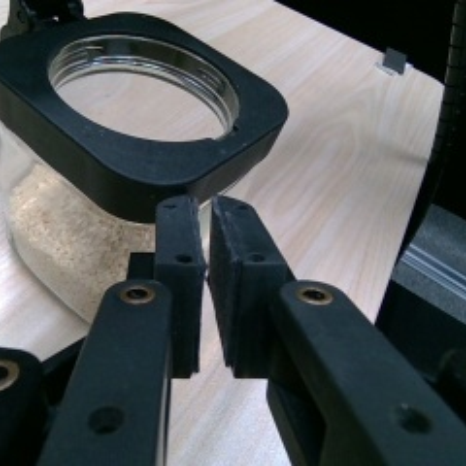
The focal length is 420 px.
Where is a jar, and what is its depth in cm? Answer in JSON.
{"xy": [88, 175], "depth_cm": 10.4}
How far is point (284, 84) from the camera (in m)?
0.323
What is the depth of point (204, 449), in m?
0.141
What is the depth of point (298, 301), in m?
0.072
